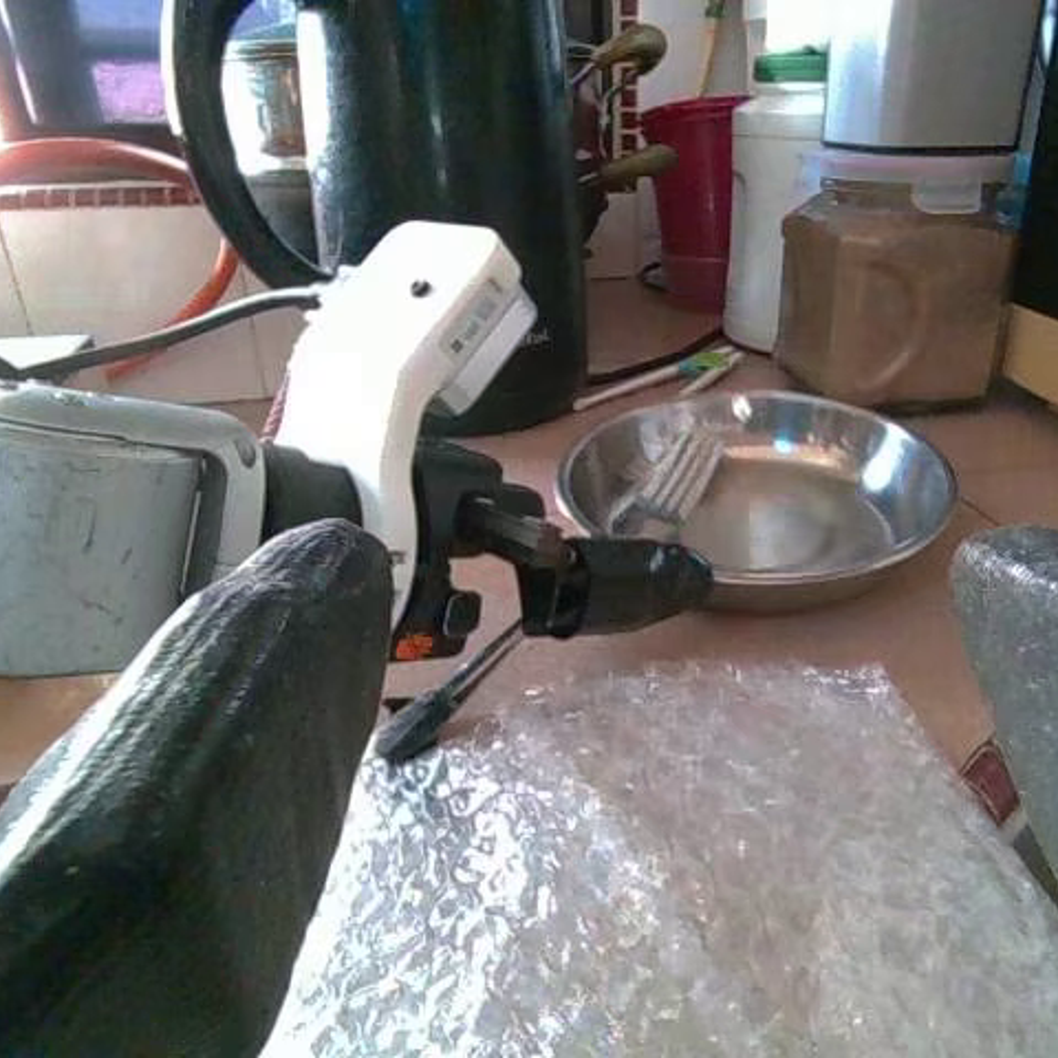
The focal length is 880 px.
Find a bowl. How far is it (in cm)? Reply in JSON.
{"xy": [823, 494], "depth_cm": 39.9}
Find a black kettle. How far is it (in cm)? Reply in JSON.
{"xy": [435, 100], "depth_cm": 45.1}
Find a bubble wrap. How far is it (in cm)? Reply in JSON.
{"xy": [675, 860], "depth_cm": 19.5}
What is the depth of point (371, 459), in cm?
21.6
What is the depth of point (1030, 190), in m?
0.499
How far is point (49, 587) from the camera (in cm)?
15.6
